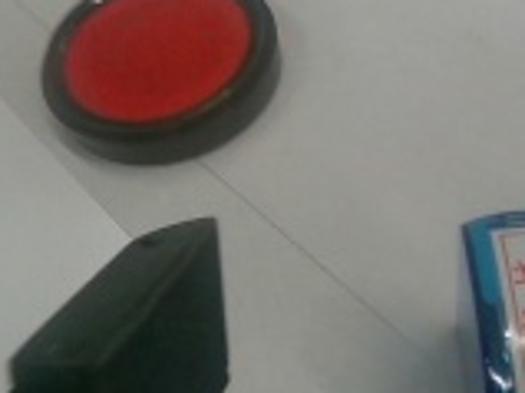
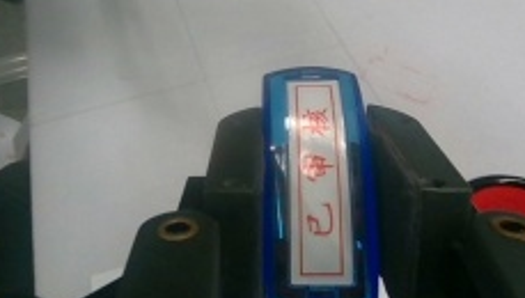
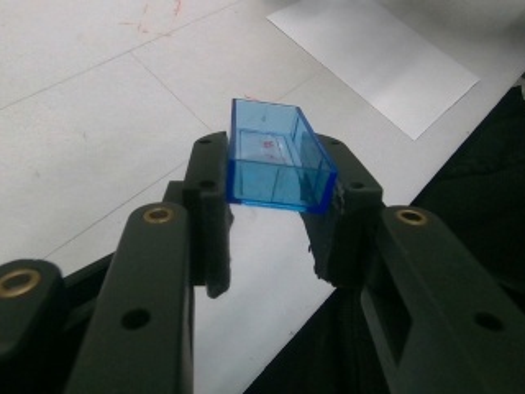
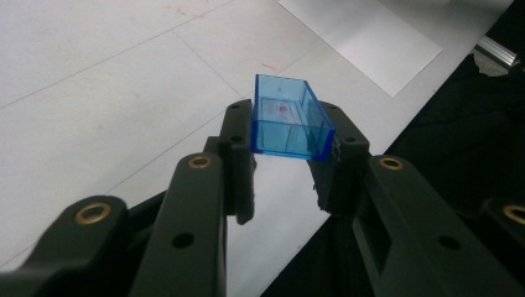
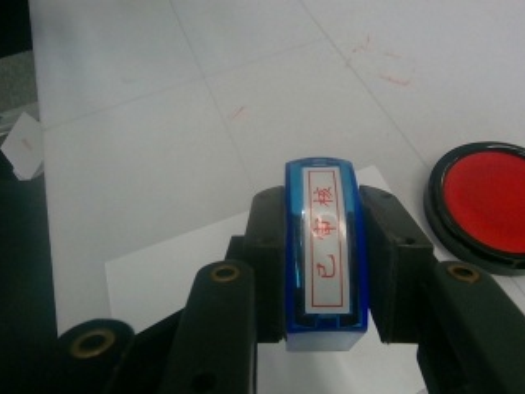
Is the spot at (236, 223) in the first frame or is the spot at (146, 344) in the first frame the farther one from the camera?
the spot at (236, 223) in the first frame

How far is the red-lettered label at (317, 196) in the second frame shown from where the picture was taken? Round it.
8 cm

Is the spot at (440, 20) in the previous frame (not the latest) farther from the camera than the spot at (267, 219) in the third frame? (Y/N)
Y

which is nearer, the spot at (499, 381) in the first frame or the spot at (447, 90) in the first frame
the spot at (499, 381) in the first frame

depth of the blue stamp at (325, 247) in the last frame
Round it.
8 cm

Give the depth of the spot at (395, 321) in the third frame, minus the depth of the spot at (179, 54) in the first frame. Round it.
-14 cm

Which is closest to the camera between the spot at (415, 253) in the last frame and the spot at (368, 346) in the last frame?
the spot at (415, 253) in the last frame

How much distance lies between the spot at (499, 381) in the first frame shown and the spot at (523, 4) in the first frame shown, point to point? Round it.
15 cm

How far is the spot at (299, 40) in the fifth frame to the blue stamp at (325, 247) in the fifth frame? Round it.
21 cm

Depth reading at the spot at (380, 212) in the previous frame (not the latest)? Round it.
7 cm

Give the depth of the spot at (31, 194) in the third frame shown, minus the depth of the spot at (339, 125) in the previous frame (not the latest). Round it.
7 cm

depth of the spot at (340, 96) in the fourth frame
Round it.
23 cm

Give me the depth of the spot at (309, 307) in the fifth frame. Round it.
8 cm

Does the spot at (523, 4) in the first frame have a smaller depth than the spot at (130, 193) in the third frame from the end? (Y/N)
N

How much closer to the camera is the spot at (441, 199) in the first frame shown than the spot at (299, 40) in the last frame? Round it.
6 cm

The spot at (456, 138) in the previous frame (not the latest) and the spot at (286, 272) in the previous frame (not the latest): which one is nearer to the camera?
the spot at (286, 272) in the previous frame (not the latest)

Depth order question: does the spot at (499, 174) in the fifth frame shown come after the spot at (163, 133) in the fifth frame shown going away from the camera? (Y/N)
N

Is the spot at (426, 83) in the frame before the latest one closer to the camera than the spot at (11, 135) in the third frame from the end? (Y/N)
N

